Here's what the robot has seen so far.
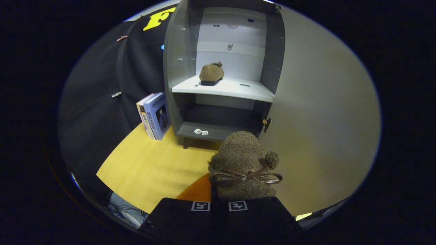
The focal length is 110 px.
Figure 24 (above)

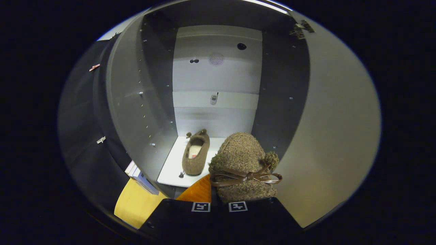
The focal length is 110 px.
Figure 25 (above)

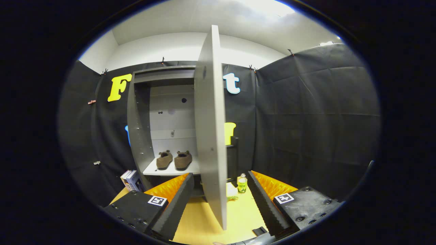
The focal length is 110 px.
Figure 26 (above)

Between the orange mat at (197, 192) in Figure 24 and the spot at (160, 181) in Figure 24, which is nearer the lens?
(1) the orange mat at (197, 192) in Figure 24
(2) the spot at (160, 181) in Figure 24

(1)

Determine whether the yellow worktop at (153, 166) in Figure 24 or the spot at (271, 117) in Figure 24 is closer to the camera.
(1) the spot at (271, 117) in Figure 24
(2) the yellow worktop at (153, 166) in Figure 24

(1)

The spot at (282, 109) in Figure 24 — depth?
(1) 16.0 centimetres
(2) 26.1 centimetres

(2)

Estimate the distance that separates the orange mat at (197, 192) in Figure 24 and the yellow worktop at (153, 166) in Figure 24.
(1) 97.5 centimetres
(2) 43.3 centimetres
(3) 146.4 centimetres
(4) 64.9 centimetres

(2)

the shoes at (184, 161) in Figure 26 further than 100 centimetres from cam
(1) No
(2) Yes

(1)

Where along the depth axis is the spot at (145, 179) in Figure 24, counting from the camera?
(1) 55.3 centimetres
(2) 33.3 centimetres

(2)

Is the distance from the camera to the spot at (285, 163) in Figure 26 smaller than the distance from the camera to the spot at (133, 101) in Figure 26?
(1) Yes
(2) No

(2)

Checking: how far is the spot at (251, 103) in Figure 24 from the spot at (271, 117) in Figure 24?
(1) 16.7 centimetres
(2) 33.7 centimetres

(2)

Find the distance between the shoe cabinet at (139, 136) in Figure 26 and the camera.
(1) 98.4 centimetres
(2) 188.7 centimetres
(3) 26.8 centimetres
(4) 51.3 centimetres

(4)

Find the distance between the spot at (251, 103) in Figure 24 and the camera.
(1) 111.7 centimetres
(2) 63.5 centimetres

(2)

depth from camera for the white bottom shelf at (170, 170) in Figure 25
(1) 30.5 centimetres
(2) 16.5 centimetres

(1)

